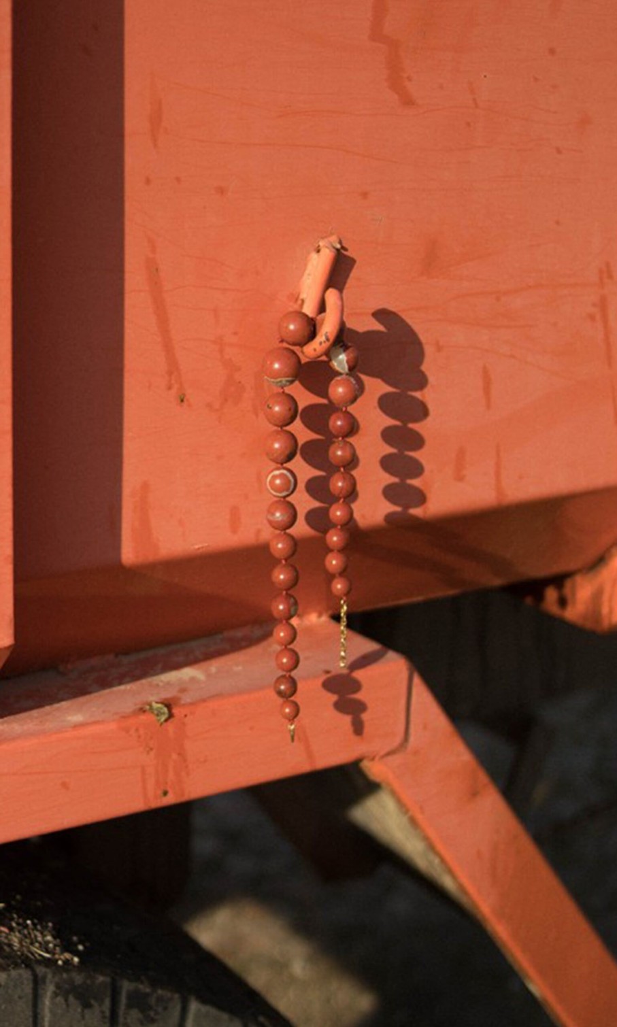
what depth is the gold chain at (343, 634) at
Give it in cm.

108.3

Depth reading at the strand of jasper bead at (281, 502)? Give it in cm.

102.1

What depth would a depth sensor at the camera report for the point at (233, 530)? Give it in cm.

102.7

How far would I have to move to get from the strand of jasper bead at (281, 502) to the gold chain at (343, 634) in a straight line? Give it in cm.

9.9

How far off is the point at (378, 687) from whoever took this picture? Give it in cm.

109.5

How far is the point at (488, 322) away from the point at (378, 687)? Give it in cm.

20.5

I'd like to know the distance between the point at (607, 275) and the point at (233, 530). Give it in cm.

26.8

